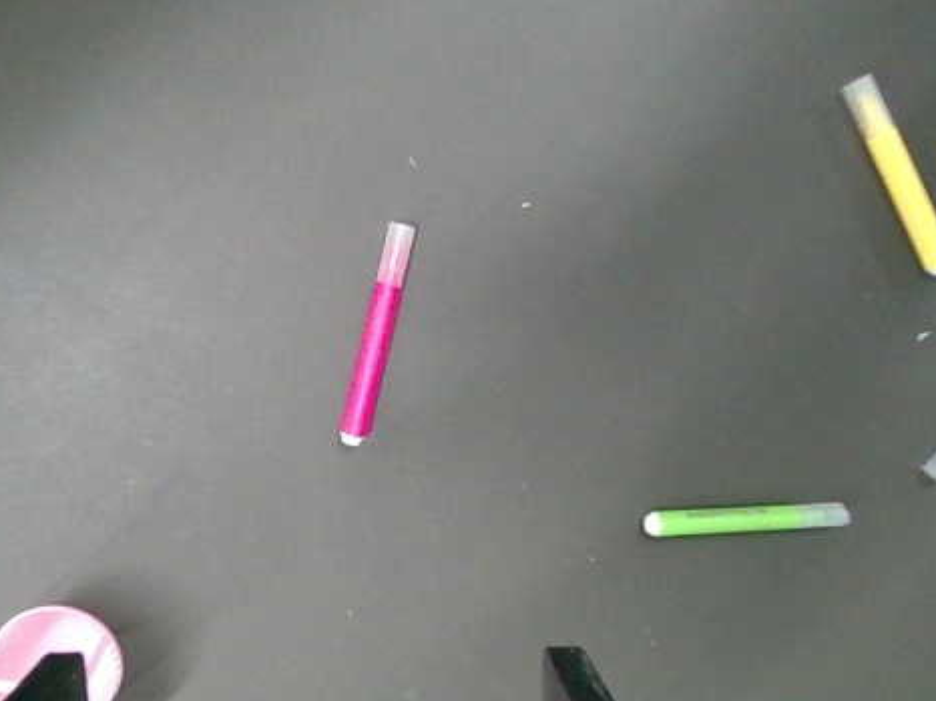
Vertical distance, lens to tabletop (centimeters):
47.0
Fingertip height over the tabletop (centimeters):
31.8
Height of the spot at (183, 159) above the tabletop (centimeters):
0.0
